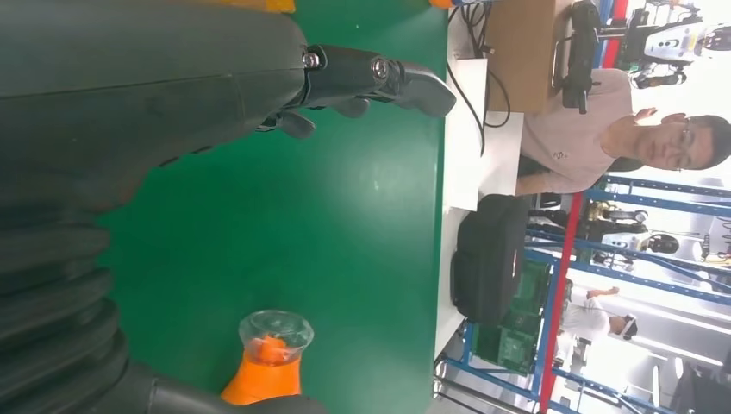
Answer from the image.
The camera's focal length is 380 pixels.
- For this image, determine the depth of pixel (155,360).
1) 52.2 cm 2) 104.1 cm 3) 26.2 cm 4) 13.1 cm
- 3
